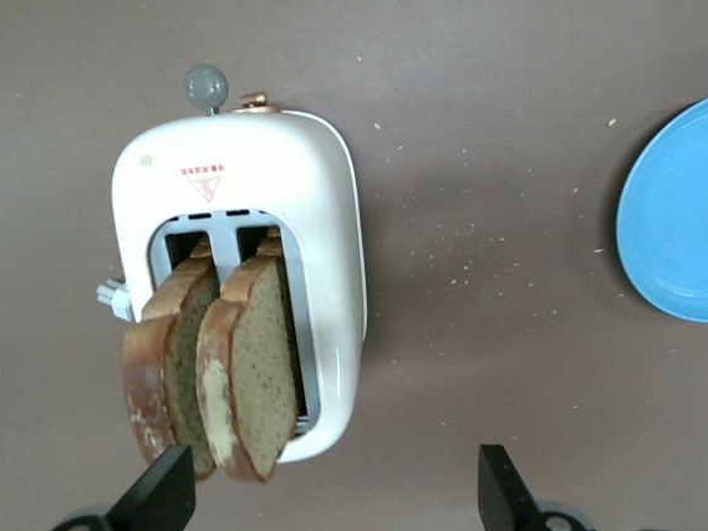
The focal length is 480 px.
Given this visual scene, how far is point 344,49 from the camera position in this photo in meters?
0.391

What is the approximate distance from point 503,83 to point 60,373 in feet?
1.635

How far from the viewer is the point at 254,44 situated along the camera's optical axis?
0.393 metres

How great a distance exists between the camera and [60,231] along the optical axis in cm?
44.5

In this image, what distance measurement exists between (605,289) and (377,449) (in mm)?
275

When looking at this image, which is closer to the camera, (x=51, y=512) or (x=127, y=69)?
(x=127, y=69)

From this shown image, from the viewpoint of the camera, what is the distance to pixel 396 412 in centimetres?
48.4

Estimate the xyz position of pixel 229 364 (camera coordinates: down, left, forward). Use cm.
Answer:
(4.5, 5.6, 22.0)

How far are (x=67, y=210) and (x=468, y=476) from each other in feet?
1.546

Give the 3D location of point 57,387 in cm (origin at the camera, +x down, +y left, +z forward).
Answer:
(12.4, 29.9, 49.2)

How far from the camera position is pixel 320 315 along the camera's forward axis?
0.283 meters

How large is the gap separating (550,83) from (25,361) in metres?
0.553

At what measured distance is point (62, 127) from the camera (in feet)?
1.372

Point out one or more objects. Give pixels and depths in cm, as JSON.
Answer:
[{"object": "blue plate", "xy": [701, 205], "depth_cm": 40.5}, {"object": "white toaster", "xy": [327, 218], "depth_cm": 27.4}]

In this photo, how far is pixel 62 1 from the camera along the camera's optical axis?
1.282 ft

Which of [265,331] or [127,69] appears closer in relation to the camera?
[265,331]

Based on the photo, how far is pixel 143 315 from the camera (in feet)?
0.805

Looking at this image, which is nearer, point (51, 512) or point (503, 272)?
point (503, 272)
